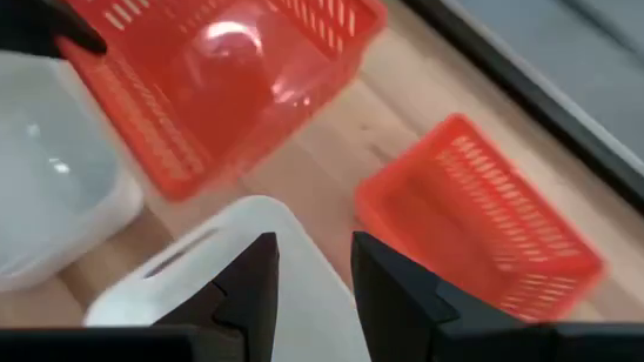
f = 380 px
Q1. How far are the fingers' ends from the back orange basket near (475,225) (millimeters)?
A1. Around 267mm

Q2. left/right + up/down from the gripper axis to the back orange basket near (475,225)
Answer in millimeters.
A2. Right: 155mm and down: 91mm

